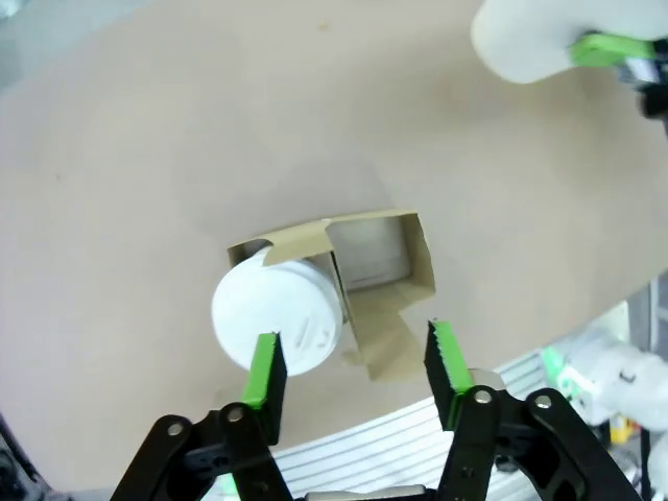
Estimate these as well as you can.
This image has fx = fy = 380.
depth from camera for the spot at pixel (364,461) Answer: The depth is 62.1 centimetres.
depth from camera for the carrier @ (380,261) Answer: The depth is 42.8 centimetres.
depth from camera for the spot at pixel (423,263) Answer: The depth is 38.6 centimetres.
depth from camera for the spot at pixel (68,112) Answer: The depth is 37.3 centimetres.
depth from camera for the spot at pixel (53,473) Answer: The depth is 43.0 centimetres.
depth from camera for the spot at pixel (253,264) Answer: The depth is 24.7 centimetres.
